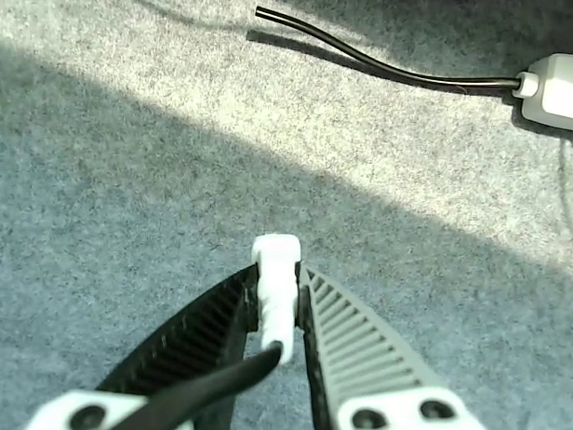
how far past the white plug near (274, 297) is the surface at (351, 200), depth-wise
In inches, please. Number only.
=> 3.0
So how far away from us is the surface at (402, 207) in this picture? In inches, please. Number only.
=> 7.9
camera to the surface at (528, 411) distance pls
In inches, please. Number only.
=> 8.3
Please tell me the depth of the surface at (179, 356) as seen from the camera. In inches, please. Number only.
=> 3.6
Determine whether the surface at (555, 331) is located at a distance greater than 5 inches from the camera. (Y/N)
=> Y
